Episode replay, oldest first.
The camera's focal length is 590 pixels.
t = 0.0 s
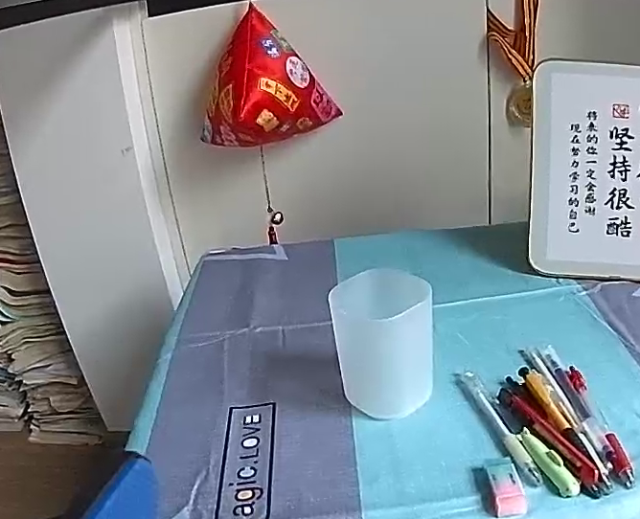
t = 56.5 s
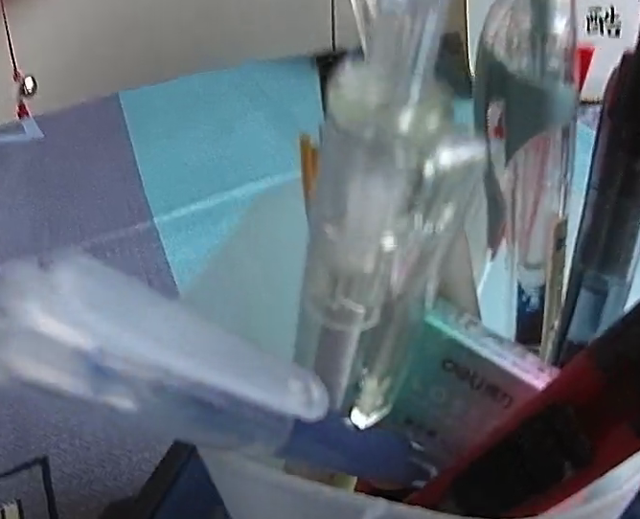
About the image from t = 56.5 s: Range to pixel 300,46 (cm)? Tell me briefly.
The depth is 64.0 centimetres.
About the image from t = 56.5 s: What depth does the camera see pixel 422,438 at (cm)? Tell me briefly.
It's roughly 8.0 centimetres from the lens.
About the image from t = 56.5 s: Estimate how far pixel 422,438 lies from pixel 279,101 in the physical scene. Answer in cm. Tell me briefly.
About 31.4 centimetres apart.
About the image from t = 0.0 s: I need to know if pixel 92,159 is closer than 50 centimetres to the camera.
no
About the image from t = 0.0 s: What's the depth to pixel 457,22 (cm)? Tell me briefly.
79.9 centimetres from the camera.
